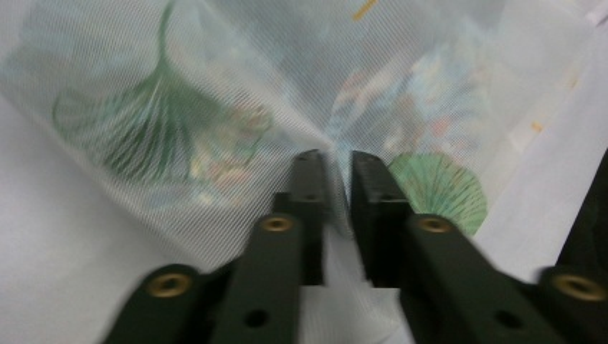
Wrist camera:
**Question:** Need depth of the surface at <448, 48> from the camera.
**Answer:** 16.5 centimeters

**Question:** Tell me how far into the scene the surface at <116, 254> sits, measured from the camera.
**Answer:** 9.3 centimeters

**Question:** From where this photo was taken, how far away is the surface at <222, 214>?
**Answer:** 9.9 centimeters

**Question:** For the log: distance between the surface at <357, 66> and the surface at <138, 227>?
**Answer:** 10.8 centimeters

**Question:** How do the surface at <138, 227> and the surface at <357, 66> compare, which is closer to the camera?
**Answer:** The surface at <138, 227>

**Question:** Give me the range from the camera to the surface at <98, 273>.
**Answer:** 10.8 centimeters

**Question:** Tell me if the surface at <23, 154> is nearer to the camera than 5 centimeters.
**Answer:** No

